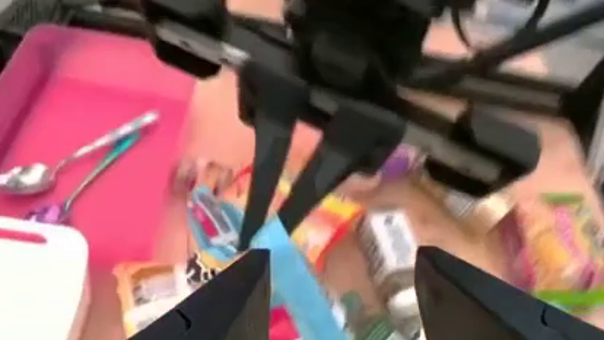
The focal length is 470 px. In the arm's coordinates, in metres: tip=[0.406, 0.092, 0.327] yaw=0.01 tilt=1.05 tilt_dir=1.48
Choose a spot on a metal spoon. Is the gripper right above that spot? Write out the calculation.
Metal spoon: pixel (24, 180)
Where the gripper would land: below the image
Gap right in the image ≈ -0.225 m
Gap up in the image ≈ 0.233 m
Image right, in the arm's axes = (cos(yaw), sin(yaw)) = (cos(0.01), sin(0.01)) = (1.000, 0.010)
Image up, in the arm's axes = (-sin(yaw), cos(yaw)) = (-0.010, 1.000)
Move = gap right × image right + gap up × image up = -0.225 × (1.000, 0.010) + 0.233 × (-0.010, 1.000) = (-0.227, 0.231) m
Goal = tip + move = (0.406, 0.092) + (-0.227, 0.231) = (0.179, 0.323) m
Distance to move = √((-0.227)² + 0.231²) = 0.324 m
Lined up (within 0.02 m)? 0.324 ≥ 0.02, so no
